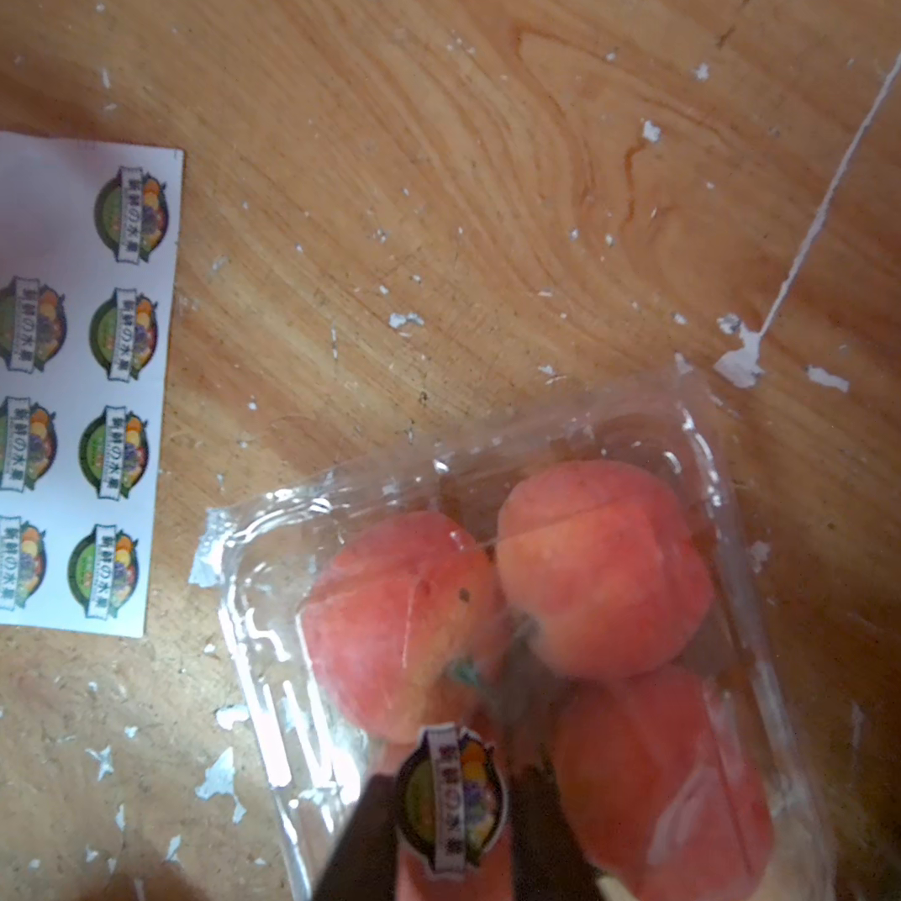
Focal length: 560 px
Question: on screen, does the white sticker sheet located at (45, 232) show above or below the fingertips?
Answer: above

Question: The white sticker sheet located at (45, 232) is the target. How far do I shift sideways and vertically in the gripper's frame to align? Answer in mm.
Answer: 111 left / 76 up

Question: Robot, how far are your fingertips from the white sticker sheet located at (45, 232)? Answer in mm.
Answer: 167

